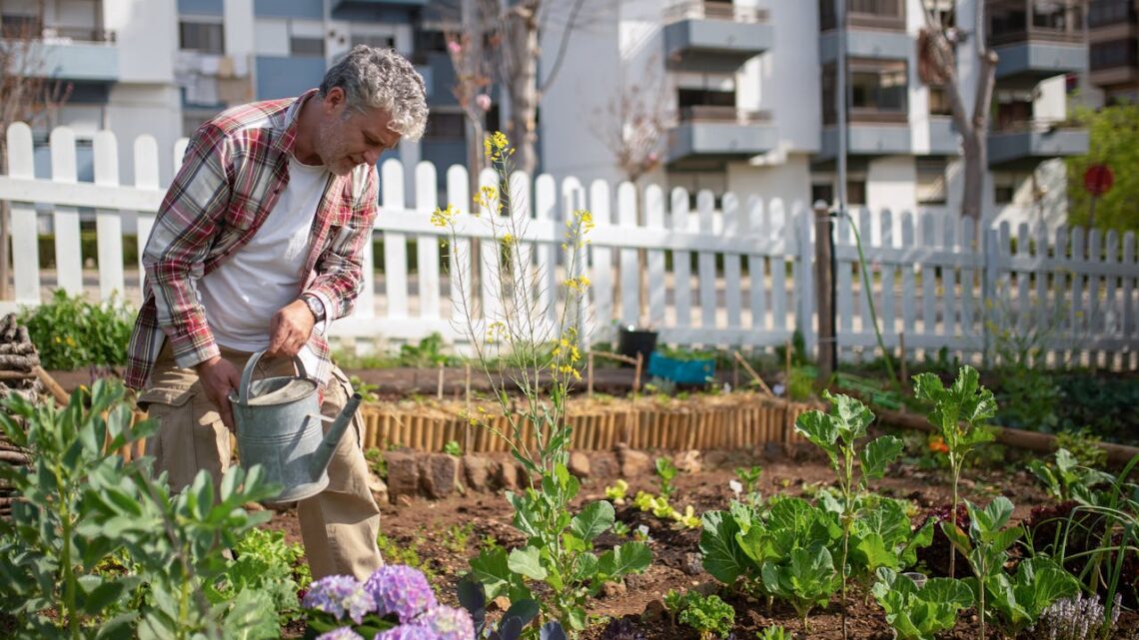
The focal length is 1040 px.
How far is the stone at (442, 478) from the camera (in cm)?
405.1
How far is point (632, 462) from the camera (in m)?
4.520
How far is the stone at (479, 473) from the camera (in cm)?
414.1
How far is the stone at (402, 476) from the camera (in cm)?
401.2
